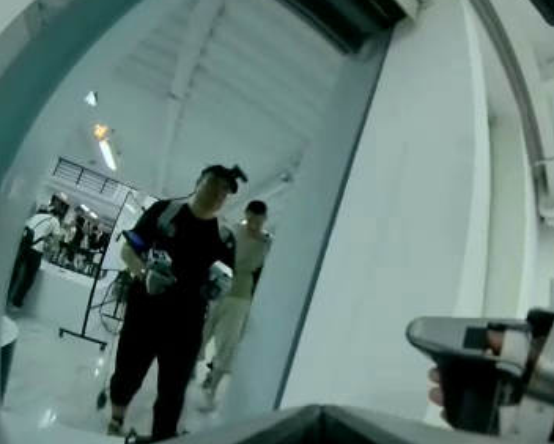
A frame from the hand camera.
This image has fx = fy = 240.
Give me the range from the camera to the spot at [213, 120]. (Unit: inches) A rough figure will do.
97 inches.
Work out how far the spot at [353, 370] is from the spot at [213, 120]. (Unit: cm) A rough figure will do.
262 centimeters.
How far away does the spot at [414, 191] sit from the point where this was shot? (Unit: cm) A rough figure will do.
43 centimeters.
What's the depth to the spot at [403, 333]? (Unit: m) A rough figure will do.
0.31 meters.
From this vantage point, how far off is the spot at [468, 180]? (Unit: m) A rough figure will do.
0.34 meters.
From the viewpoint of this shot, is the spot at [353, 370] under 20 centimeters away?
Nope.
